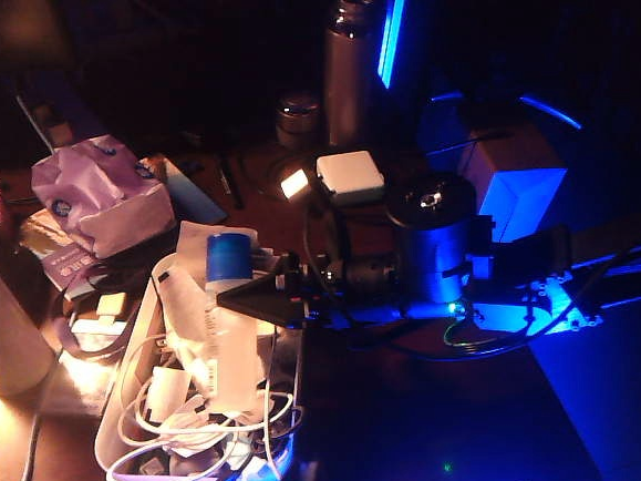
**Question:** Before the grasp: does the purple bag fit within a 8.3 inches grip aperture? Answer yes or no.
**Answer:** yes

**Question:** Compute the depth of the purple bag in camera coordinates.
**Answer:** 21.3 inches

